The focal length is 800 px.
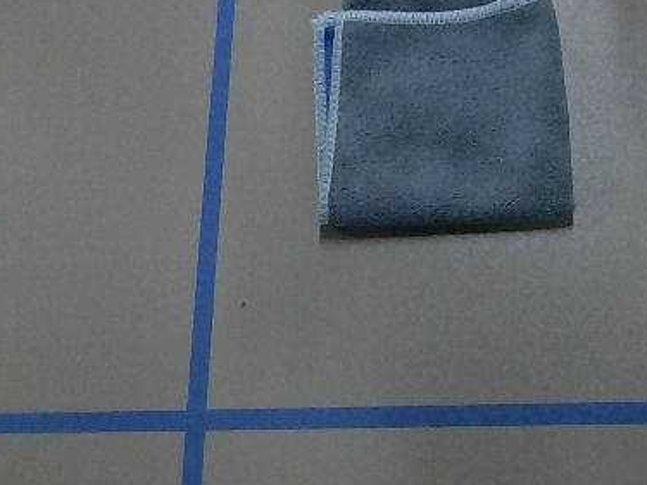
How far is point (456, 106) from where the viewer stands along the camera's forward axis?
0.40 m

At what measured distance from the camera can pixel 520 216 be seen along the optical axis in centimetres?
37.7

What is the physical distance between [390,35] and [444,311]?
14.6cm

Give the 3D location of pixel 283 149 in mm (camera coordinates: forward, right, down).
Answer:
(423, -20, -49)

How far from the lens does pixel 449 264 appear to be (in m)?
0.39

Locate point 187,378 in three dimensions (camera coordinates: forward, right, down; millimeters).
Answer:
(397, -66, 67)

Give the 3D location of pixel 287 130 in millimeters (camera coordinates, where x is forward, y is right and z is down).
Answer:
(425, -19, -59)

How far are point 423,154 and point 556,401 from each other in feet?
0.44

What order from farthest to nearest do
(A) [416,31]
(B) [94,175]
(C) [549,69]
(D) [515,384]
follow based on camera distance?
(B) [94,175] > (A) [416,31] > (C) [549,69] > (D) [515,384]

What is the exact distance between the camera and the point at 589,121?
39.1 cm

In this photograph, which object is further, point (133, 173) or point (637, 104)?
point (133, 173)

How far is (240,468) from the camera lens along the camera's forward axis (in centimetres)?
37.8

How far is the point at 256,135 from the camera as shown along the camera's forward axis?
0.43 metres

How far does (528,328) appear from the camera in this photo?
0.37m

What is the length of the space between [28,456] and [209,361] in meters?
0.10

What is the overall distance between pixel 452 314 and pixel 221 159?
0.15 m

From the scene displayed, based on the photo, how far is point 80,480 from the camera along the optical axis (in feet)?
1.29

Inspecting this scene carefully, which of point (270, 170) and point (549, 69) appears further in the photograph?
point (270, 170)

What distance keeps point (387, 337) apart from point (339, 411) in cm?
4.2

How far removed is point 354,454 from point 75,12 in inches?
11.73

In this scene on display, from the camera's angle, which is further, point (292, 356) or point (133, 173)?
point (133, 173)

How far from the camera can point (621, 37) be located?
1.314ft

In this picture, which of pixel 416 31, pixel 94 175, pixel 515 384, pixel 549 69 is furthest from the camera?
pixel 94 175
